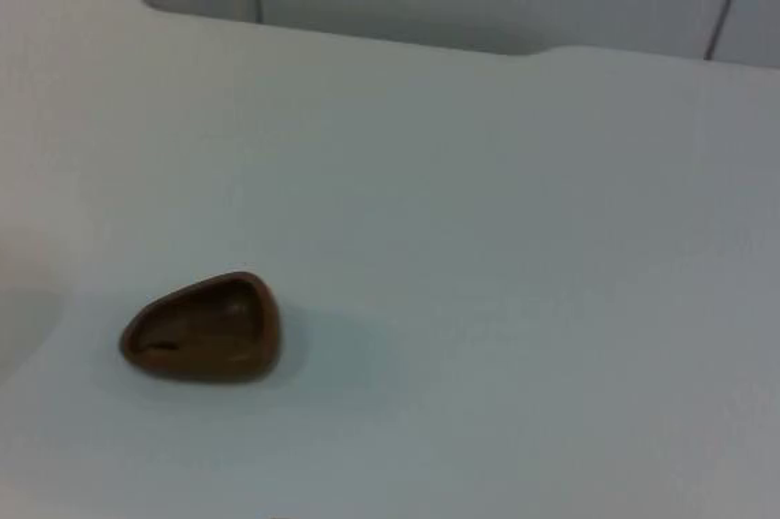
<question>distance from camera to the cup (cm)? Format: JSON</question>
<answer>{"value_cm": 50.6}</answer>
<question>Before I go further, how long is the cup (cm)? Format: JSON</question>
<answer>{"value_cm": 9.3}</answer>
